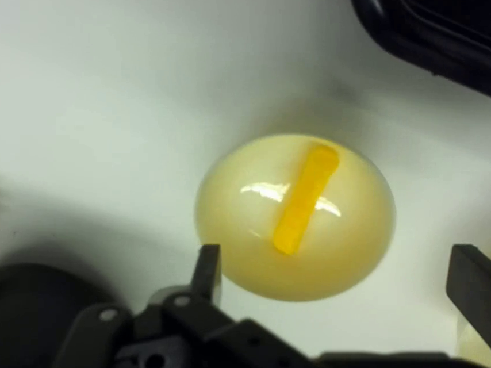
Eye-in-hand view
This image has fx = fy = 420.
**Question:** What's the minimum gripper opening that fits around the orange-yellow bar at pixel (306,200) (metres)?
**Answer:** 0.014 m

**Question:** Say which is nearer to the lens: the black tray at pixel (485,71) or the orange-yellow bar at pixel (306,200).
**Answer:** The black tray

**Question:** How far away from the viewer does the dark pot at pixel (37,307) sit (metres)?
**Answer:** 0.216 m

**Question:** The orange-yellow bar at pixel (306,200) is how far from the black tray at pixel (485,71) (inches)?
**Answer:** 3.3 in

